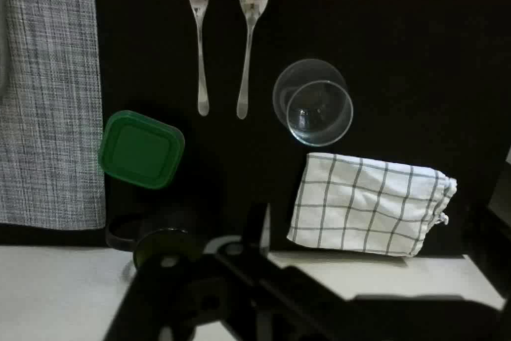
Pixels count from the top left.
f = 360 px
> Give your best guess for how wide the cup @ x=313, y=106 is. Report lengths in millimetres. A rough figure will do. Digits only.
106
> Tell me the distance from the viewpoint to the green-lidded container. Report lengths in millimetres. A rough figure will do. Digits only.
443
